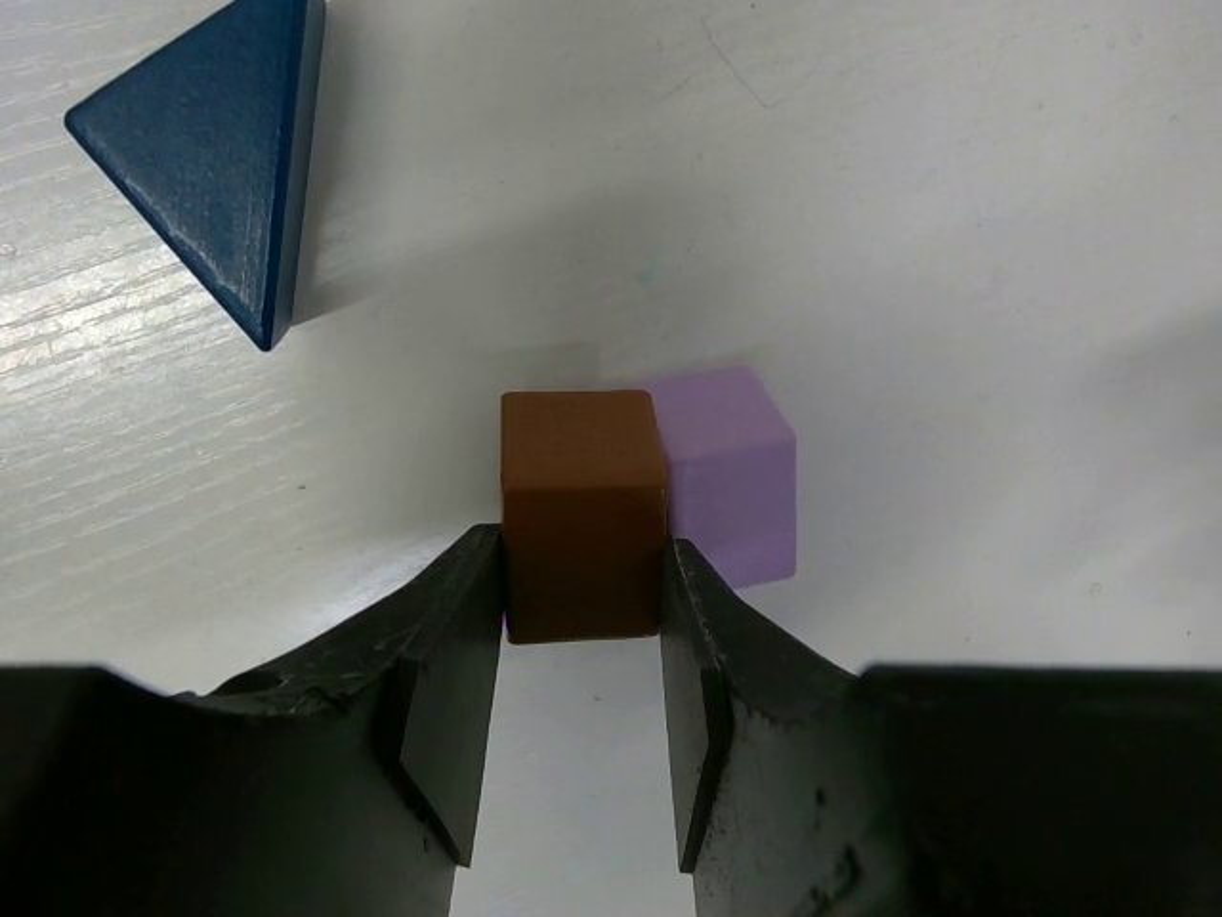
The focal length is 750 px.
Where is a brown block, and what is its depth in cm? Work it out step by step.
Position in the image: (583, 463)
Edges: (585, 392), (585, 639)
Size in pixels = 639 - 392 = 247 px
Real size ≈ 4.8 cm
Depth = focal length × real size / size in pixels = 750 × 4.8 / 247 = 14.6 cm
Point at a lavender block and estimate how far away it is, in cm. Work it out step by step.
Position in the image: (728, 440)
Edges: (712, 371), (752, 583)
Size in pixels = √((752 - 712)² + (583 - 371)²) = 216 px
Real size ≈ 4.8 cm
Depth = focal length × real size / size in pixels = 750 × 4.8 / 216 = 16.7 cm
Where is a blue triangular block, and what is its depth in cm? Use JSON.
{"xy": [201, 132], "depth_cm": 10.6}
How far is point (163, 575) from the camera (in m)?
0.152
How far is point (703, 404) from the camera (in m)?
0.162
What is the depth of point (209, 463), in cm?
14.8
